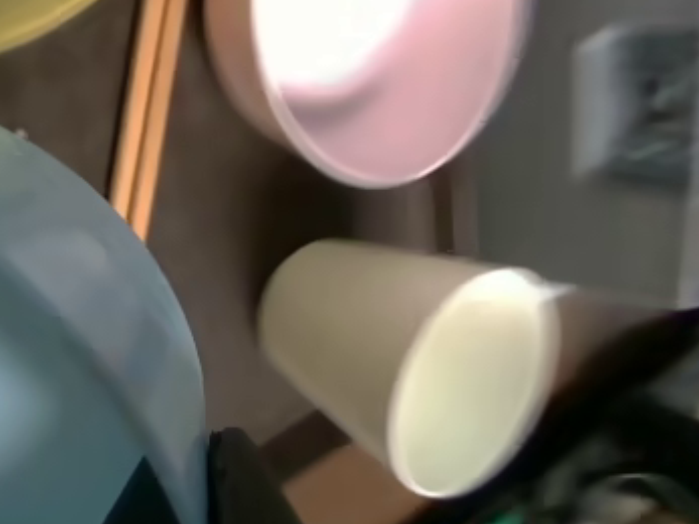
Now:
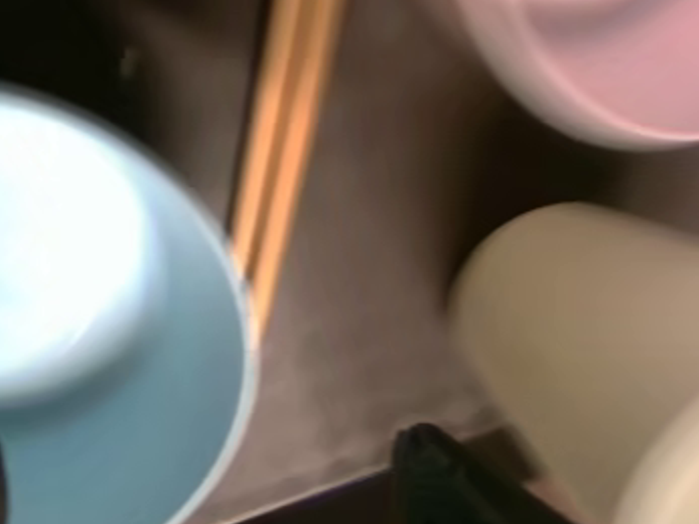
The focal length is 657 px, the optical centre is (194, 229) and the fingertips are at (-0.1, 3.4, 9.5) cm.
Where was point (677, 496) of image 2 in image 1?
[403, 407]
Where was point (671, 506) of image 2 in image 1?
[402, 414]
